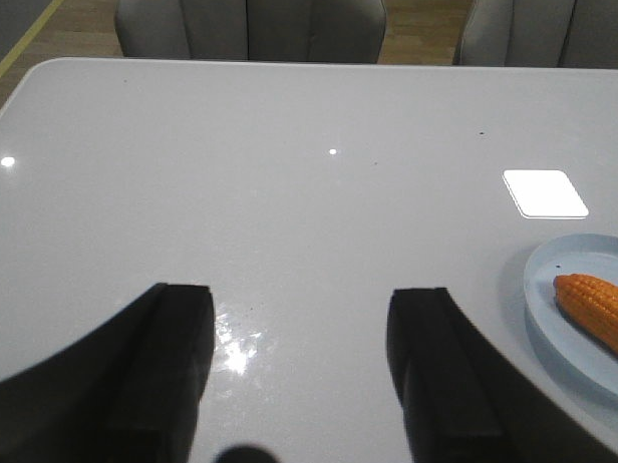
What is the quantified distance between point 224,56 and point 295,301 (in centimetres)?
69.3

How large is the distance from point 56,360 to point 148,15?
91.1 centimetres

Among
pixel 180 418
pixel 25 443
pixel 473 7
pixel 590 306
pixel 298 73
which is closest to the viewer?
pixel 25 443

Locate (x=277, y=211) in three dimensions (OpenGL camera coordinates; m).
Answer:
(-0.035, 0.022, -0.540)

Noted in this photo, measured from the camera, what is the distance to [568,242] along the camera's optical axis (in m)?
0.511

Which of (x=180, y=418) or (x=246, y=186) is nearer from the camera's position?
(x=180, y=418)

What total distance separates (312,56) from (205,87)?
34.3 cm

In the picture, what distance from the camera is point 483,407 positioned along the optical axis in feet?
0.259

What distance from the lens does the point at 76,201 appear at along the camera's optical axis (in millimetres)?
538

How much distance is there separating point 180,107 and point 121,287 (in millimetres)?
313

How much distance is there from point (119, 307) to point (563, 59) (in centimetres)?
92.1

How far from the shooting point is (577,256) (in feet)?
1.674

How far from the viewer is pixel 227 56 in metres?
0.990

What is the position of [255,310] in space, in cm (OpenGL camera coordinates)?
(-4.9, -7.1, -44.9)

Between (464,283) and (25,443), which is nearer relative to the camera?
(25,443)

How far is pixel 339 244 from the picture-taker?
1.674 feet

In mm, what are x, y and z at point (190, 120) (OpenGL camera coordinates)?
(-160, 149, -656)

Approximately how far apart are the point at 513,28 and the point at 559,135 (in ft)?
1.083

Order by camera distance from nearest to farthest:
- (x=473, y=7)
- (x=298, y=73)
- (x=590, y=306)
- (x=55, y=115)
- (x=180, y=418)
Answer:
(x=180, y=418) < (x=590, y=306) < (x=55, y=115) < (x=298, y=73) < (x=473, y=7)

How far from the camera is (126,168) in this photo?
581 mm

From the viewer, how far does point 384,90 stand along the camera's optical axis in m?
0.733

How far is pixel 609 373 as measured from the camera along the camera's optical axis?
418 mm

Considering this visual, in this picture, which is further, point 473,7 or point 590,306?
point 473,7
